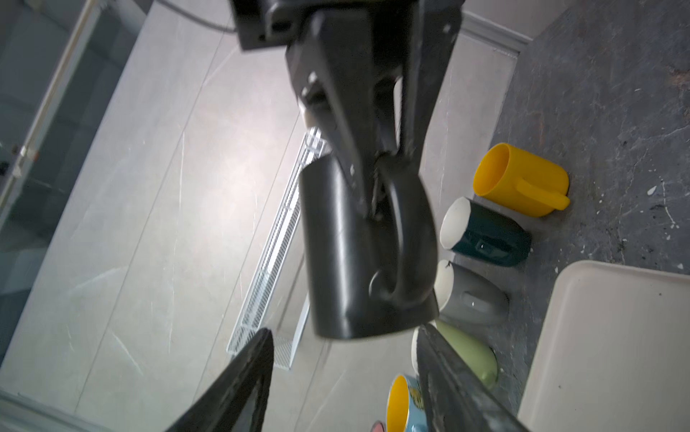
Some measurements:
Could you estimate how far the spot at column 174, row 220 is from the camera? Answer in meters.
about 0.598 m
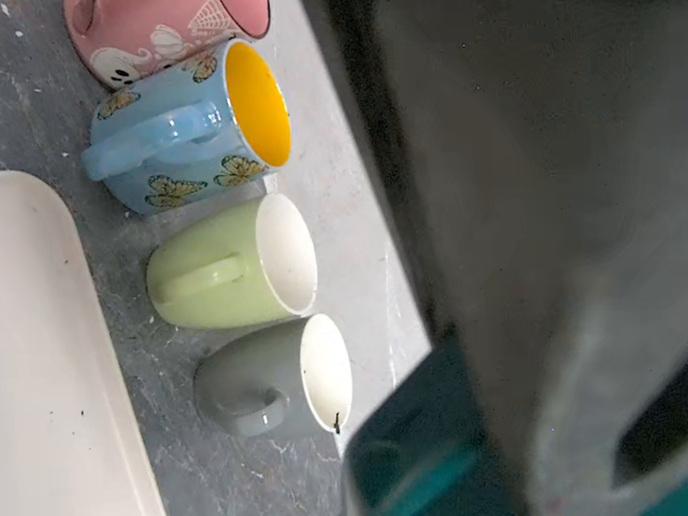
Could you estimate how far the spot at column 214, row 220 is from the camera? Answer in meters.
about 0.408 m
